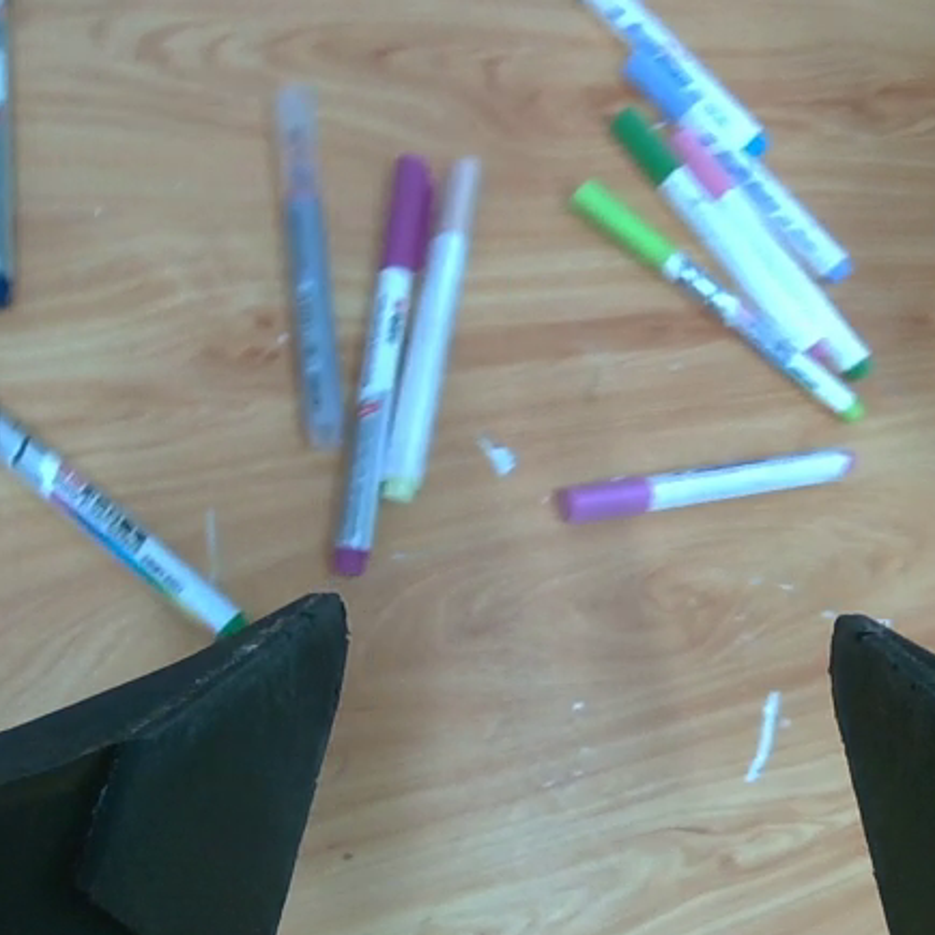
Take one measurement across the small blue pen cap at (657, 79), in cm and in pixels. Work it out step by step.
Actual size: about 3.0 cm
Edges: (632, 54), (687, 108)
Size in the image = sqrt((687 - 632)^2 + (108 - 54)^2) = 77 px
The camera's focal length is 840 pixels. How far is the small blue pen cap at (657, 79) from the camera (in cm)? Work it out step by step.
Distance from the camera = focal length * actual size / size in the image = 840 * 3.0 / 77 = 32.7 cm
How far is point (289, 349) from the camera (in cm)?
26.3
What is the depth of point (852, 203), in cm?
37.0
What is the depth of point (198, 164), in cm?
26.3
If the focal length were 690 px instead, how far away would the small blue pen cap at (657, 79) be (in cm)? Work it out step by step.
Distance from the camera = focal length * actual size / size in the image = 690 * 3.0 / 77 = 26.9 cm
